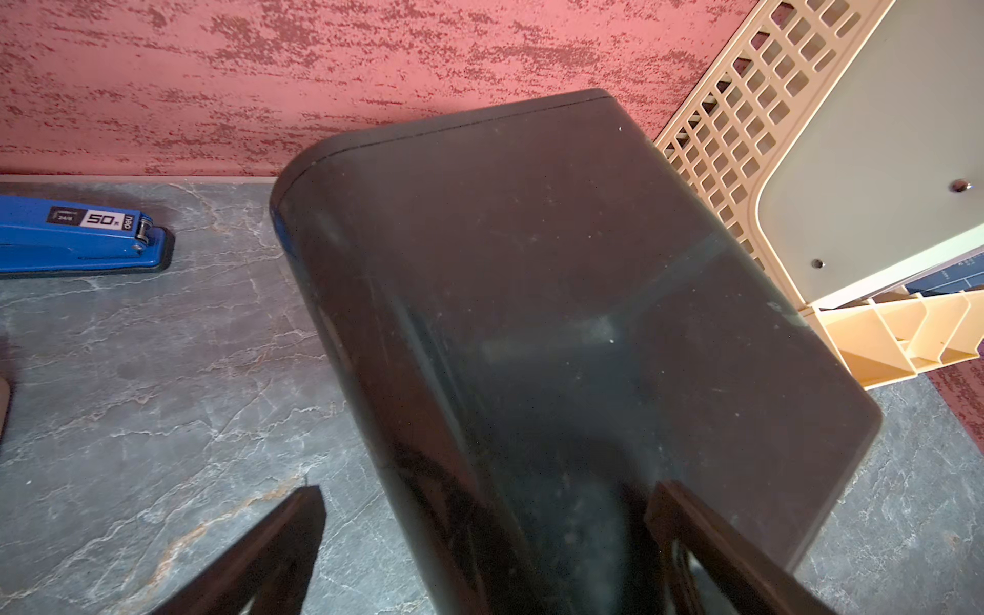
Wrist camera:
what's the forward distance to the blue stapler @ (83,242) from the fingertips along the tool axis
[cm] 16.7 cm or so.
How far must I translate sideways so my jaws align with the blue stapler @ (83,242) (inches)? 10.9 in to the left, roughly.
